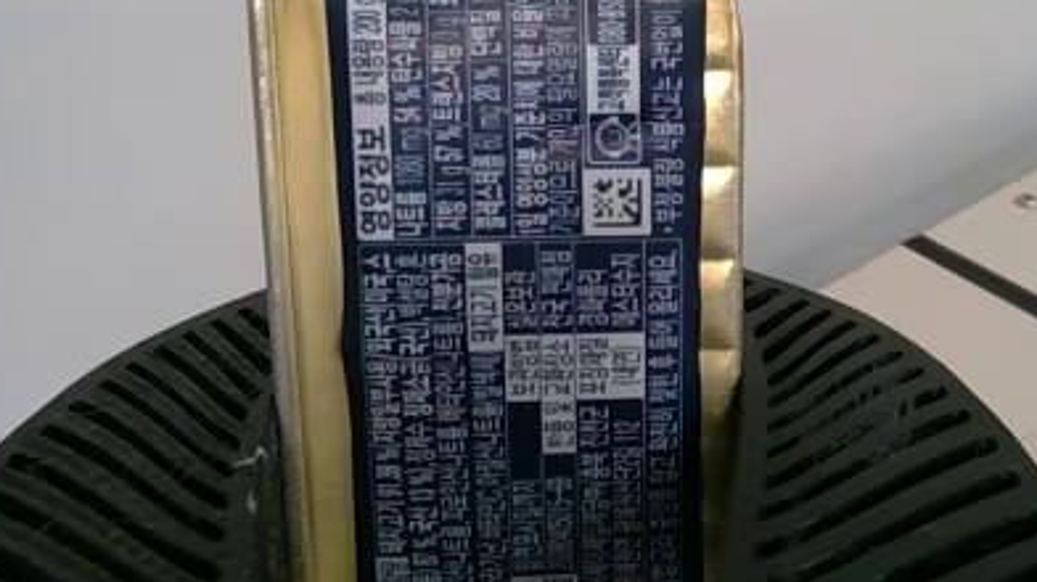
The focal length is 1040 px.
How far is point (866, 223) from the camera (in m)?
0.64
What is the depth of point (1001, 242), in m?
0.59
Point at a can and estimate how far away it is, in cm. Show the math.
Position in the image: (496, 59)
Edge pixels: (267, 276), (739, 248)
Apparent size = sqrt((739 - 267)^2 + (276 - 248)^2) = 473 px
True size ≈ 4.7 cm
Distance = focal length * true size / apparent size = 1040 * 4.7 / 473 = 10.3 cm
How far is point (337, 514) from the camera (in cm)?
10.5
